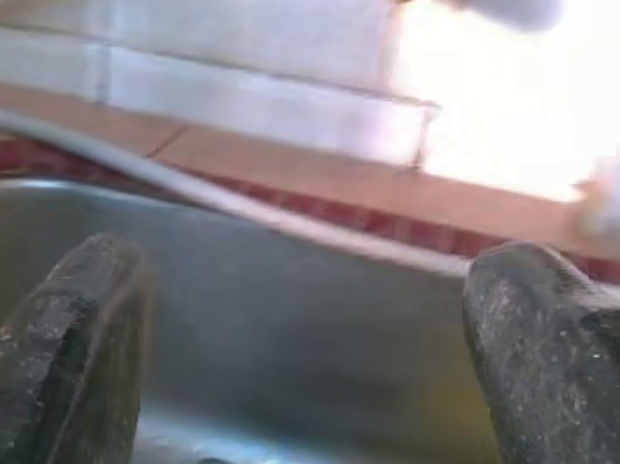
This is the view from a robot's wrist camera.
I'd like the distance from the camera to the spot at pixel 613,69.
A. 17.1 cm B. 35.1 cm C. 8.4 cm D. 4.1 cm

B

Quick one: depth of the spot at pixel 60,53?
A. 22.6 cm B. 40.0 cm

B

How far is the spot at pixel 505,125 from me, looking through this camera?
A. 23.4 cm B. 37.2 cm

B

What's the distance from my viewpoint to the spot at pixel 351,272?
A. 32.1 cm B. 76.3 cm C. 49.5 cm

A

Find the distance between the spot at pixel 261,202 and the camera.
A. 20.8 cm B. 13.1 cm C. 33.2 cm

C

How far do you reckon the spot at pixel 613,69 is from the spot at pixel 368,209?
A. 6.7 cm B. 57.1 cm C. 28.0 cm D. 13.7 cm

D

